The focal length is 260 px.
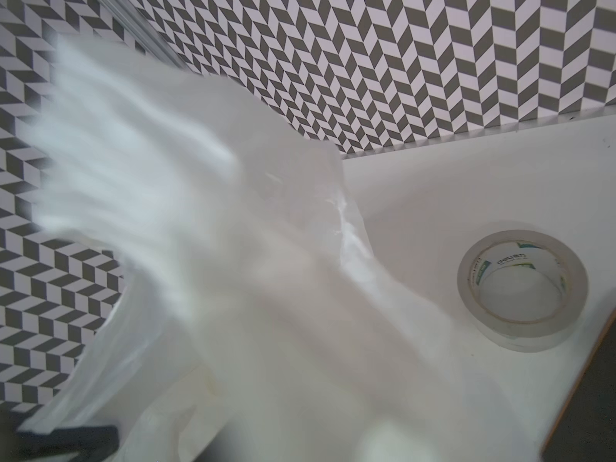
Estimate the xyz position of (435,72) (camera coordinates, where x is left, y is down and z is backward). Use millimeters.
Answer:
(-188, -218, -361)

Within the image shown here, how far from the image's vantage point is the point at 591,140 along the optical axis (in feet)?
0.903

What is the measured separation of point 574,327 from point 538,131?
0.258 meters

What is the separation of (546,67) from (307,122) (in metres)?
0.405

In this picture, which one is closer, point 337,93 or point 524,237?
point 524,237

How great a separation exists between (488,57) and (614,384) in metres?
0.355

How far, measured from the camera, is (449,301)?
10.85 inches

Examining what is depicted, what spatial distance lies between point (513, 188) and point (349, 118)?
12.29 inches

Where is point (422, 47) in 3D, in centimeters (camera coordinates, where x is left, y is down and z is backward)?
(-16.2, -24.0, -34.6)

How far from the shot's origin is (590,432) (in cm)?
16.6

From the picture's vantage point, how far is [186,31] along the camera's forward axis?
0.524 meters

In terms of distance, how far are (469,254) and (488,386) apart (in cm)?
11.5

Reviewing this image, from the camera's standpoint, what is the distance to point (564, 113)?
1.018 feet

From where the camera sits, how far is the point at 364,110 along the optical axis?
47.2cm

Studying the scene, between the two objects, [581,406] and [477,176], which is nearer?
[581,406]

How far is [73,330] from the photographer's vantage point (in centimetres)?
56.0

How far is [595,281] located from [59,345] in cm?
82.3

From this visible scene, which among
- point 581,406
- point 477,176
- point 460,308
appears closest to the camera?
point 581,406

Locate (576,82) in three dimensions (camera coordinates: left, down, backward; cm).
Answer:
(-33.3, -17.3, -28.4)

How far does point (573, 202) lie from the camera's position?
0.831 feet

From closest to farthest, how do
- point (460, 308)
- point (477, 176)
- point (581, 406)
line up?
point (581, 406)
point (460, 308)
point (477, 176)

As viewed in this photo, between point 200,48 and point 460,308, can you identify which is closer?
point 460,308

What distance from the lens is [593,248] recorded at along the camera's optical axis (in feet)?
0.726
